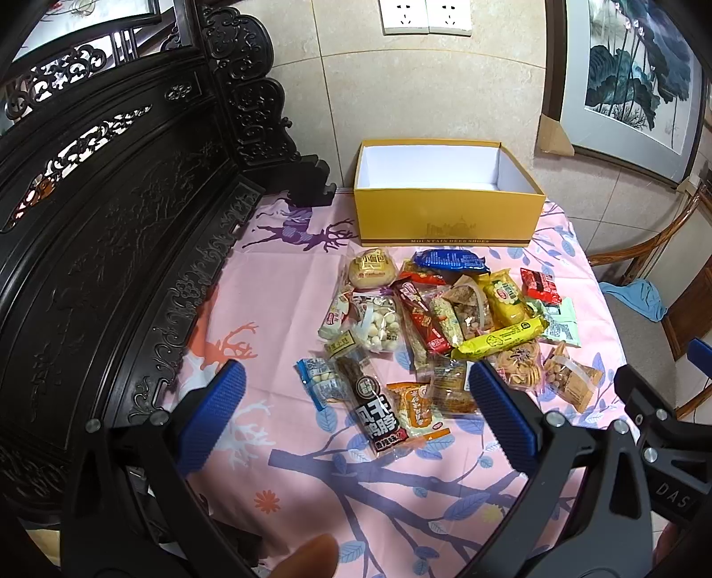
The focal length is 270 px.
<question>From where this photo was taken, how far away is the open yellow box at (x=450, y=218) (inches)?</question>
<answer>About 16.5in.</answer>
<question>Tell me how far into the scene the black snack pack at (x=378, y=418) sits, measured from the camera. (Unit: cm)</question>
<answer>It's roughly 26.6cm from the lens.</answer>
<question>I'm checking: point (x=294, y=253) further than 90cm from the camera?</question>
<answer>nope</answer>
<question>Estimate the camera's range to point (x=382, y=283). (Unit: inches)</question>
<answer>Approximately 16.1in.</answer>
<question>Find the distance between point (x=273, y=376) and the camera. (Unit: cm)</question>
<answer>Its depth is about 34.5cm.</answer>
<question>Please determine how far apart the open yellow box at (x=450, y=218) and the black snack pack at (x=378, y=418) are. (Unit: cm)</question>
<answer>Approximately 32.0cm.</answer>
